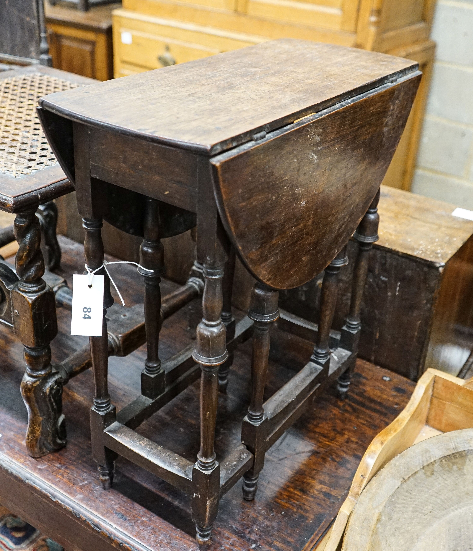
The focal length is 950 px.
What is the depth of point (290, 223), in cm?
112.2
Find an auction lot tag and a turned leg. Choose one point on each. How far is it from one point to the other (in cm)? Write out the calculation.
Auction lot tag: pixel (87, 305), depth: about 118.7 cm
Turned leg: pixel (209, 403), depth: about 113.1 cm
Gap across the image: about 19.3 cm
Depth gap = 118.7 - 113.1 = 5.6 cm
Distance = sqrt(gap across the image^2 + depth gap^2) = sqrt(19.3^2 + 5.6^2) = 20.1 cm
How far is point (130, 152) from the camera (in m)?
1.076
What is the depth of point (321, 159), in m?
1.142
